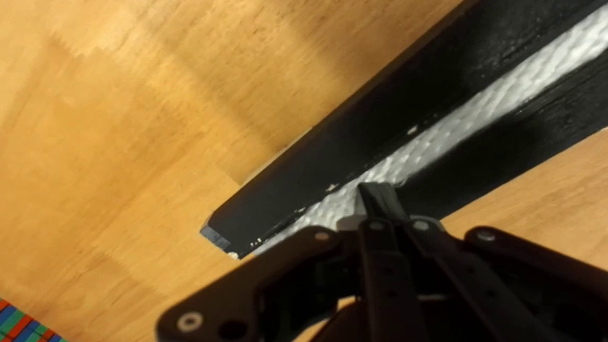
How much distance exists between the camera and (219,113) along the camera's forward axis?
0.228 meters

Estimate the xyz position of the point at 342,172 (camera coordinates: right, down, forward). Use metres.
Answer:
(0.017, 0.001, 0.168)

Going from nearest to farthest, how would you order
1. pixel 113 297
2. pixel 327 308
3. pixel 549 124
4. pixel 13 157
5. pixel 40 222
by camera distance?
pixel 327 308
pixel 549 124
pixel 13 157
pixel 40 222
pixel 113 297

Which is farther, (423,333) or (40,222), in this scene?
(40,222)

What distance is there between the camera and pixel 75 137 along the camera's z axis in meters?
0.256

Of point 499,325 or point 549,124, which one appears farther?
point 549,124

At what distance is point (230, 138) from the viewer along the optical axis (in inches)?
9.31

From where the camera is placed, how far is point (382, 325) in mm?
75

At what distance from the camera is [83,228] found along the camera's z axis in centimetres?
30.1

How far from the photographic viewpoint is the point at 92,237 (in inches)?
12.03

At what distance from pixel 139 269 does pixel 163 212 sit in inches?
2.76

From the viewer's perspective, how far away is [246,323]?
87mm

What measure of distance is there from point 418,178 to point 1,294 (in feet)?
1.333

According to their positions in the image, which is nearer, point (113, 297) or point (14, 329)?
point (113, 297)

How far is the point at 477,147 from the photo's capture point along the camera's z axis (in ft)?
0.500

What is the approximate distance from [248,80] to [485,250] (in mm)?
150

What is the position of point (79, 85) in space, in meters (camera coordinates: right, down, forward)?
(-0.135, -0.051, 0.235)

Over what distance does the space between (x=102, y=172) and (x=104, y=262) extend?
0.304 feet

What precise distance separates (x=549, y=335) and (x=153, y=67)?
8.51 inches

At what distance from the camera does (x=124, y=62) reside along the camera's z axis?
22.1cm

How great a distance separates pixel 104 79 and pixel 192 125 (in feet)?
0.185

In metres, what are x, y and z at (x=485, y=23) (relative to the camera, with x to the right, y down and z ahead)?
(0.061, -0.049, 0.129)

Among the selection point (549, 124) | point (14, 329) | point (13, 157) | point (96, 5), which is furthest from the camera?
point (14, 329)
